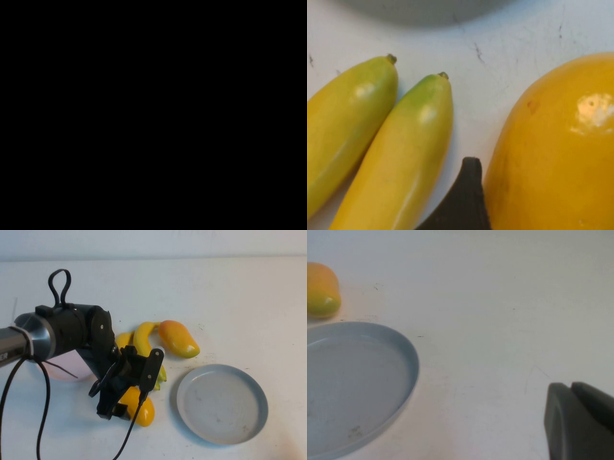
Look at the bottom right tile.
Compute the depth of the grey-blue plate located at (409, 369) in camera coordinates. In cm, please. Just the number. 29.3
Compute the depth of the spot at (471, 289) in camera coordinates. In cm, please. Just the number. 42.8
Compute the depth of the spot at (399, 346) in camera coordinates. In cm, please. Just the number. 31.2
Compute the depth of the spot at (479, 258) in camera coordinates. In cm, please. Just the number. 50.8
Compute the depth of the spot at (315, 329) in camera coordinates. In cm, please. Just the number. 32.2
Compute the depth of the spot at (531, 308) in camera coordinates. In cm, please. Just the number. 39.5
